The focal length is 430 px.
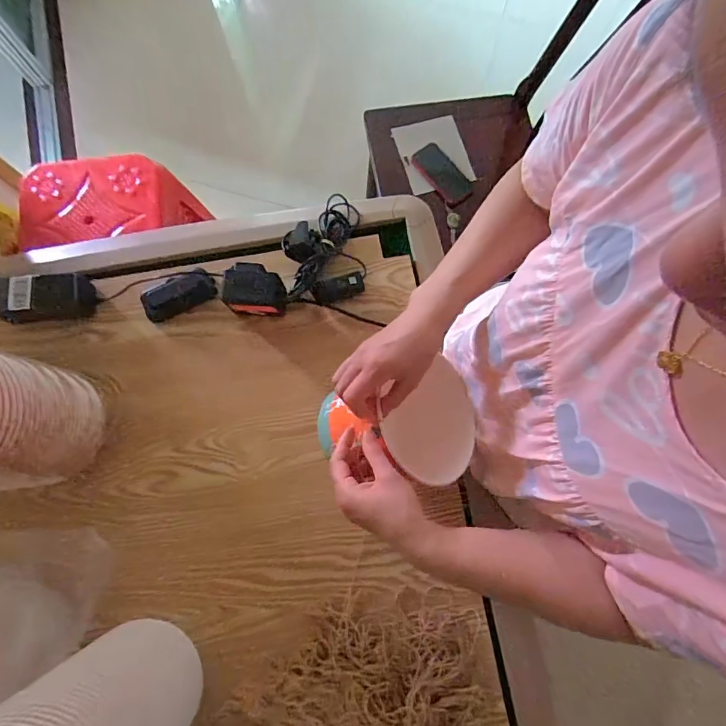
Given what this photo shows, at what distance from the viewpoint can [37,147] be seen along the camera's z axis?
1885mm

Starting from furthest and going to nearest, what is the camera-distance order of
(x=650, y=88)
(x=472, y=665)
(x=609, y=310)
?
(x=472, y=665)
(x=609, y=310)
(x=650, y=88)

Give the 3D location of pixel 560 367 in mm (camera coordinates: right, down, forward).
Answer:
(151, 4, 326)

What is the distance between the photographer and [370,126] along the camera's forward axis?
3.580ft

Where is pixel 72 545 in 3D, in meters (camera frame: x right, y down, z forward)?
(-0.397, 0.251, 0.586)

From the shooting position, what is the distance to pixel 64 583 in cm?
57.3

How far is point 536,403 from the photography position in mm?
361

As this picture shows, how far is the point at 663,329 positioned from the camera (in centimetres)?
24.7

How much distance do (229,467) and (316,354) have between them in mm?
205

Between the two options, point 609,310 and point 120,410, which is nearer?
point 609,310

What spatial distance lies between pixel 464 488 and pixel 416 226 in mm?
410

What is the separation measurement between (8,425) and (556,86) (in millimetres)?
1251

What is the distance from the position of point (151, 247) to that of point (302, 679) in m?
0.65

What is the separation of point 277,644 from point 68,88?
82.37 inches

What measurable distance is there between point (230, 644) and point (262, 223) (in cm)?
61.4

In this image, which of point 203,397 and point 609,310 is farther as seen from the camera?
point 203,397

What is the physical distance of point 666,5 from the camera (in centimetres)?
22.9

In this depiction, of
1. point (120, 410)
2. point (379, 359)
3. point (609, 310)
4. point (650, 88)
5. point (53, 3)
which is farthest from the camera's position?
point (53, 3)

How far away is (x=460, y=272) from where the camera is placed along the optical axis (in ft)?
1.42

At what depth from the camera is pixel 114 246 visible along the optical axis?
27.56 inches

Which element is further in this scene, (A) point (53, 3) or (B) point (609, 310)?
(A) point (53, 3)

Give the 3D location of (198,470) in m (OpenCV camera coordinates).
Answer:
(-0.233, 0.153, 0.607)

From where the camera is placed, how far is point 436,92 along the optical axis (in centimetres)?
235.8
